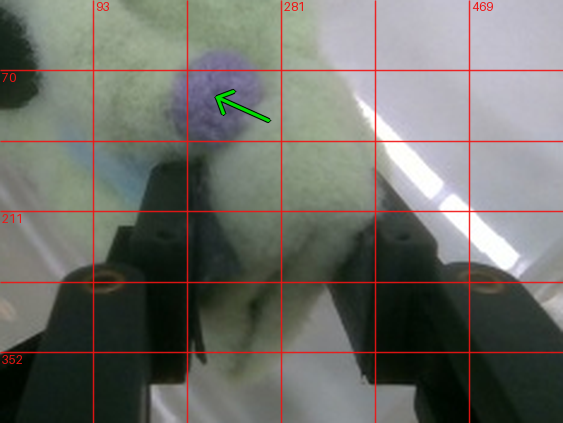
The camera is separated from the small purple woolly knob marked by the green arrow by 85 mm.
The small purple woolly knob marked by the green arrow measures 16 mm across.
